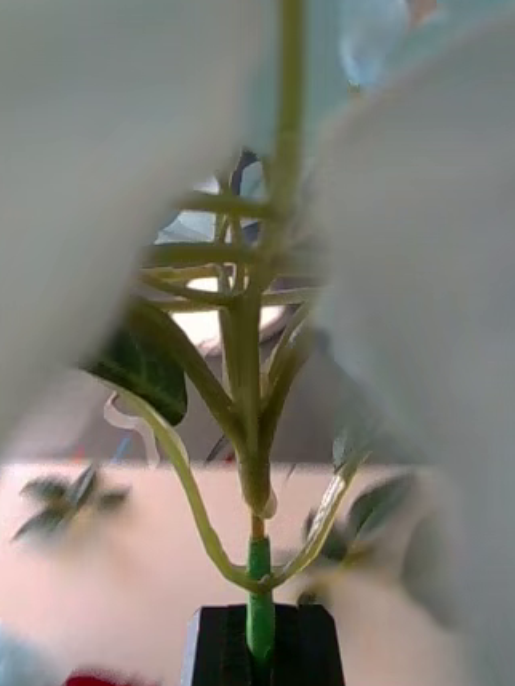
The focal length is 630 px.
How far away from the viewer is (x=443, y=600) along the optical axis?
1.490 feet

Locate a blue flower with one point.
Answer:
[51,151]

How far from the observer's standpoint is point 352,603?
485 millimetres

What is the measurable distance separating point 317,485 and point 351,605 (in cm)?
12.0

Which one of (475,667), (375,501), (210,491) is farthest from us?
(210,491)

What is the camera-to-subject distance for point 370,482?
559 mm

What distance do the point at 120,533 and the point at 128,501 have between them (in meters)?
0.039

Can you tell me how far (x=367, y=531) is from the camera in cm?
51.5

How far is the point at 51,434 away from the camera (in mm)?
2118

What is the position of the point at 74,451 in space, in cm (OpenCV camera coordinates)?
(-57.8, 34.2, 199.4)

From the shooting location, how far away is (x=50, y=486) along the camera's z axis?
717mm

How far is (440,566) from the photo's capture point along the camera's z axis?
463mm

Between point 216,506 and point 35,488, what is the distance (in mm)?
247

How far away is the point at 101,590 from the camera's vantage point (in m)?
0.588

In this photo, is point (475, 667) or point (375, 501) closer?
point (475, 667)

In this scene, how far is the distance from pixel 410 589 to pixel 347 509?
0.089m

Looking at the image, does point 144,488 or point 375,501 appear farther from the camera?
point 144,488

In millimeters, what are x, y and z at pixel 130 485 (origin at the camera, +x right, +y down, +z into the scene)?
(-136, 151, 677)
